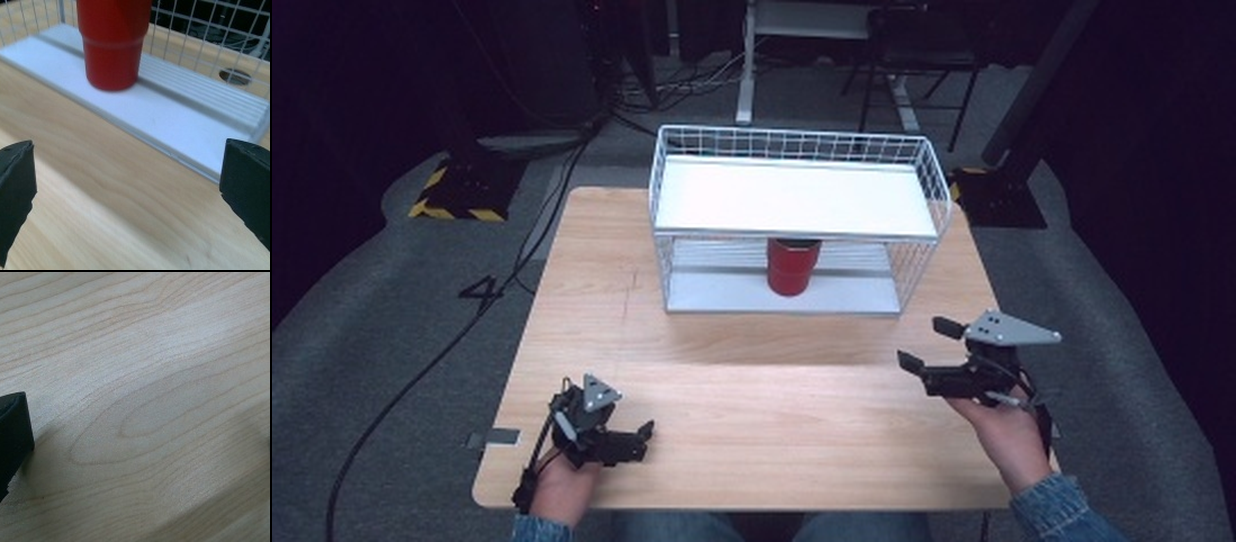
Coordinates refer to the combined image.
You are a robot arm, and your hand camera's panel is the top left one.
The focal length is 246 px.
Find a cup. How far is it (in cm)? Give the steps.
Pixel: (113, 42)
Opposite edges: (83, 45), (142, 45)
Size in pixels = 142 - 83 = 59 px
Physical size: about 7.0 cm
Depth = focal length * physical size / size in pixels = 246 * 7.0 / 59 = 29.2 cm
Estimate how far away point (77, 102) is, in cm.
33.3
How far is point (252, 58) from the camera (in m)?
0.426
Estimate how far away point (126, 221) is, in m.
0.219
